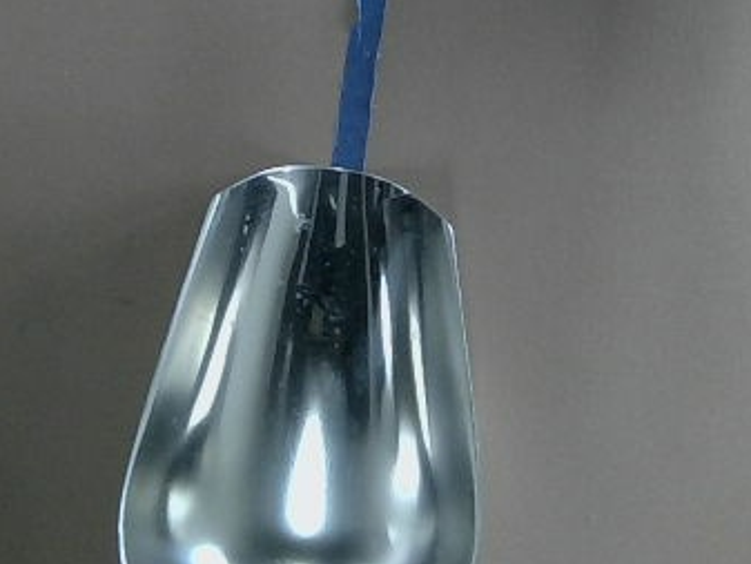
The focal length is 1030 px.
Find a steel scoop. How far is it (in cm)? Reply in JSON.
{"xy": [299, 507], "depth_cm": 28.6}
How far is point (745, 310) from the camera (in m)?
0.322
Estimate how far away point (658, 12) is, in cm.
32.1
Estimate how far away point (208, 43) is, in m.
0.322
